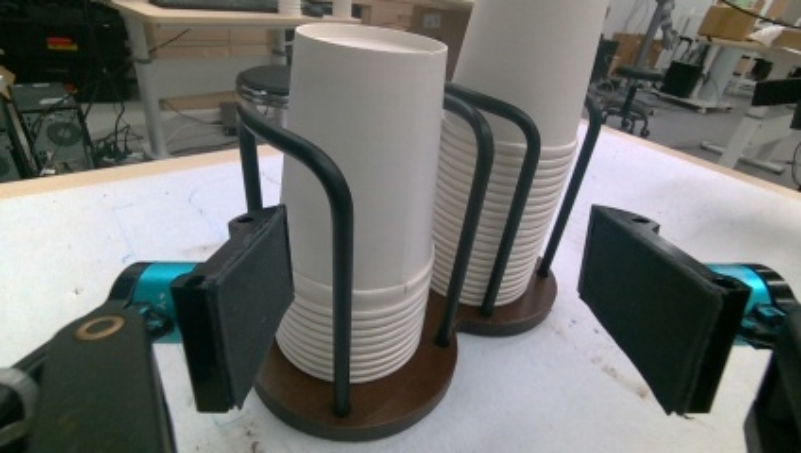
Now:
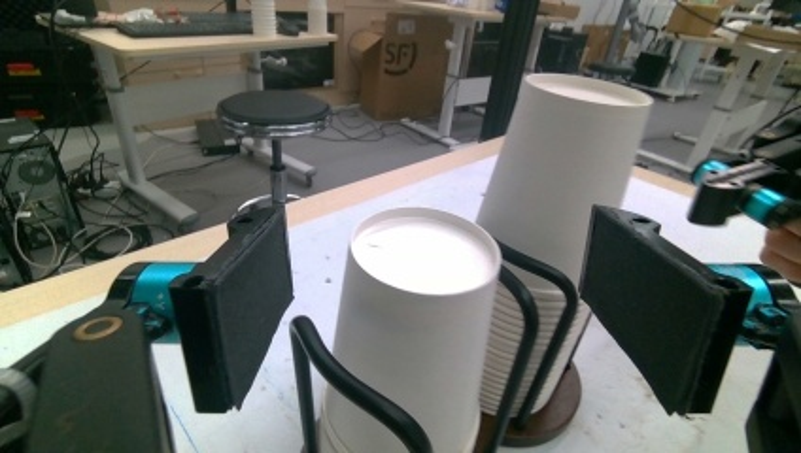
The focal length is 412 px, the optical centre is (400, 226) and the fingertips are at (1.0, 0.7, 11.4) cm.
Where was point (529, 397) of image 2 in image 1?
[493, 279]
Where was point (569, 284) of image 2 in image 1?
[533, 126]
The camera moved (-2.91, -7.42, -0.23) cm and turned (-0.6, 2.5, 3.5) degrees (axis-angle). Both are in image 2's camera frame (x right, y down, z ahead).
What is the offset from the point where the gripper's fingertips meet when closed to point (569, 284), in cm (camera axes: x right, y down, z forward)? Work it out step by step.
In image 1: (533, 126)
Lens distortion: small
Corrected for the turn = (533, 126) rotated by (0.6, -2.5, -3.5) degrees = (507, 115)
Parallax in y = 115 - 284 = -169 px
Pixels from centre = 115 - 226 = -111 px
Depth = (focal length * move down - pixels from centre * move ahead) / parallax = (412 * (-7.42) - (-111) * (-0.23)) / (-169) = (-3057.04 - 25.53) / (-169) = -3082.57 / (-169) = 18.2 cm
Right of the camera = (x - centre x) * depth / focal length = (569 - 400) * 18.2 / 412 = 7.5 cm
Down from the camera = (y - centre y) * depth / focal length = (284 - 226) * 18.2 / 412 = 2.6 cm
Offset = (right, down, depth) - fingertips = (7.5, 2.6, 18.2) - (1.0, 0.7, 11.4) = (6.5, 1.9, 6.8) cm
If I closed now, would that point be between the fingertips? no
